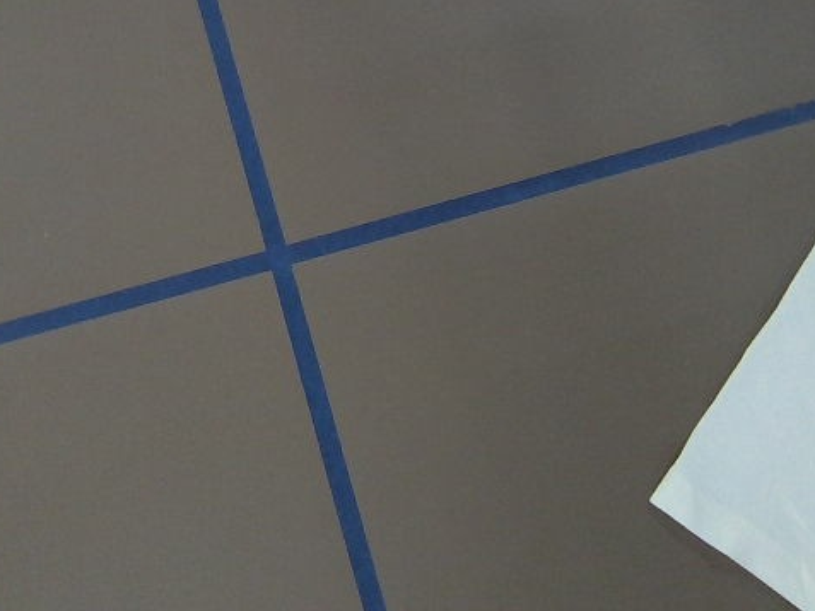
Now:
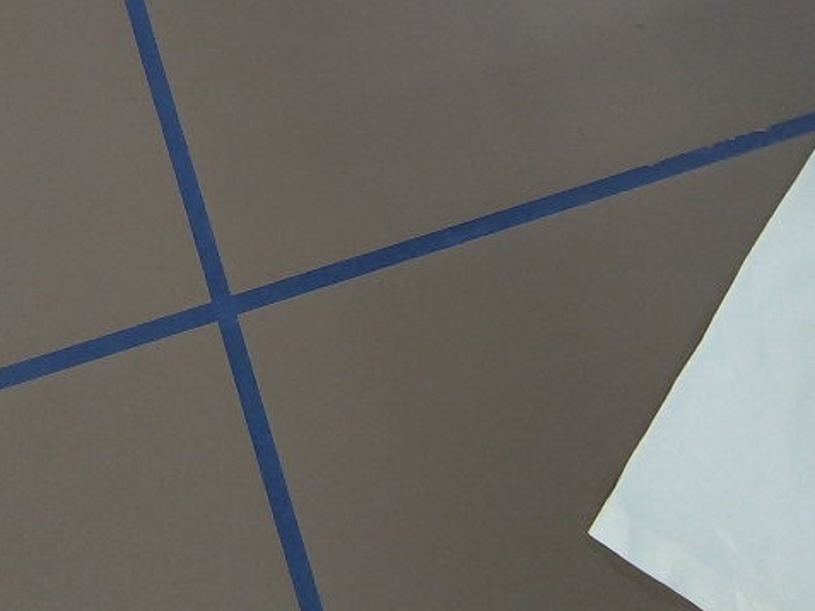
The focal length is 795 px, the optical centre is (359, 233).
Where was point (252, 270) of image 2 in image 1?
[307, 220]
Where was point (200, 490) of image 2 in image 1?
[251, 441]
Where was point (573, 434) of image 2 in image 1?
[637, 399]
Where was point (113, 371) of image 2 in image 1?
[164, 316]
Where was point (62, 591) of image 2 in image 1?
[109, 537]
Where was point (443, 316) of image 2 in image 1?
[506, 272]
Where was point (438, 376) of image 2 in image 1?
[499, 334]
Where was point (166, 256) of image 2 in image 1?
[220, 201]
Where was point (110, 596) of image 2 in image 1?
[157, 544]
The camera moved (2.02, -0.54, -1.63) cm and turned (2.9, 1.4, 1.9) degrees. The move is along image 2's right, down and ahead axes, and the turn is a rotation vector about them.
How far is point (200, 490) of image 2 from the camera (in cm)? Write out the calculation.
In image 1: (251, 441)
Lens distortion: small
Without the rotation = (251, 441) rotated by (-2.9, -1.4, -1.9) degrees = (237, 489)
Shift in x = 237 - 200 = 37 px
Pixels from centre = 237 - 359 = -122 px
Depth = (focal length * move right - pixels from centre * move ahead) / shift = (795 * 2.02 - (-122) * (-1.63)) / 37 = (1605.9 - 198.86) / 37 = 1407.04 / 37 = 38.0 cm
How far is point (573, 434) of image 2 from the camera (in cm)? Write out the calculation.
In image 1: (637, 399)
Lens distortion: small
Without the rotation = (637, 399) rotated by (-2.9, -1.4, -1.9) degrees = (624, 431)
Shift in x = 624 - 573 = 51 px
Pixels from centre = 624 - 359 = 265 px
Depth = (focal length * move right - pixels from centre * move ahead) / shift = (795 * 2.02 - 265 * (-1.63)) / 51 = (1605.9 - (-431.95)) / 51 = 2037.85 / 51 = 40.0 cm
